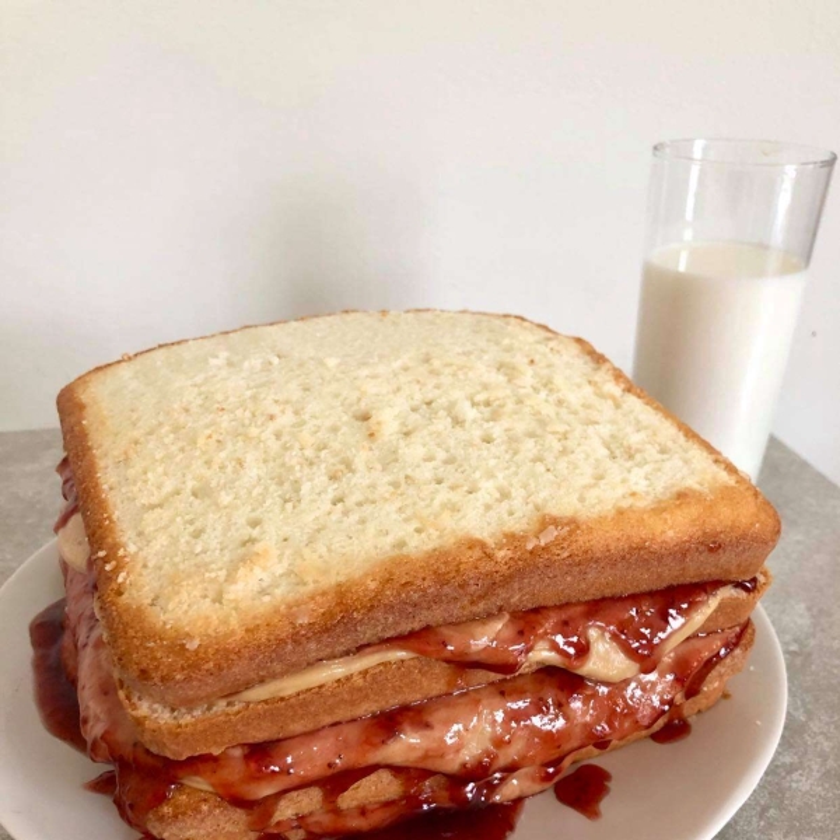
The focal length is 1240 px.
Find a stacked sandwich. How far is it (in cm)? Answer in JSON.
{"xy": [388, 570], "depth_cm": 33.4}
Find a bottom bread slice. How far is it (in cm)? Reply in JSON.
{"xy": [387, 781], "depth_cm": 34.6}
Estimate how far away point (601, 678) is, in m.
0.356
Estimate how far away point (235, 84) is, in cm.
52.6
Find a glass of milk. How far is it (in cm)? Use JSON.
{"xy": [727, 283], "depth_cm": 49.9}
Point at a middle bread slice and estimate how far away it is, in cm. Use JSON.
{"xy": [345, 697], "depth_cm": 33.5}
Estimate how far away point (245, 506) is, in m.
0.357
